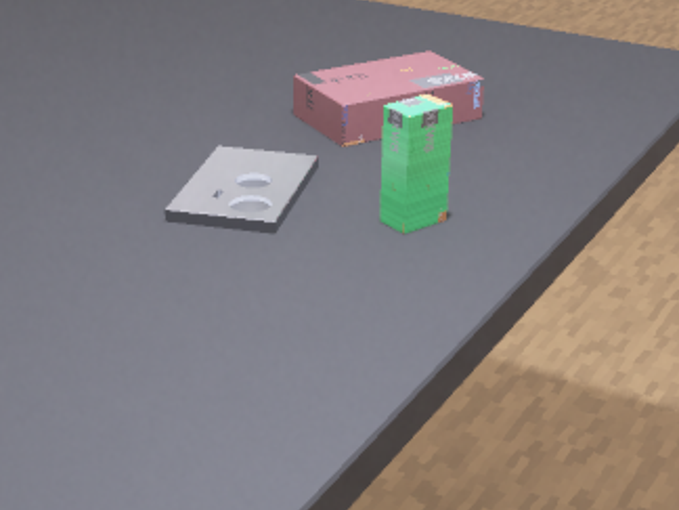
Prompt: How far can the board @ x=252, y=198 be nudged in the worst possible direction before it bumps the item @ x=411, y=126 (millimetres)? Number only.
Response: 63

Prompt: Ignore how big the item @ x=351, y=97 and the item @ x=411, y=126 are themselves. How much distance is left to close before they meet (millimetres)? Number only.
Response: 122

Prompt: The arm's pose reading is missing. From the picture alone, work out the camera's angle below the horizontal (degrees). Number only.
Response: 26

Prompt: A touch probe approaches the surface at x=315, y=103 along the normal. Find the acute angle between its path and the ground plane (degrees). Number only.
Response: 1

